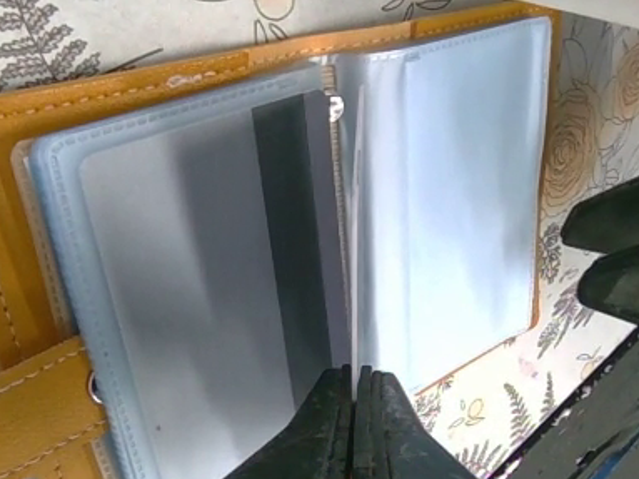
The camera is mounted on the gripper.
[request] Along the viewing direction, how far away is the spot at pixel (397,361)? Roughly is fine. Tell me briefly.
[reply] Around 0.19 m.
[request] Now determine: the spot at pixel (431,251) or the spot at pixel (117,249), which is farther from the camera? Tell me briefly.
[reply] That's the spot at pixel (431,251).
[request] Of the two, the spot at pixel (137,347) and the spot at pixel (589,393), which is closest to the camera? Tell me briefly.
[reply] The spot at pixel (137,347) is nearer.
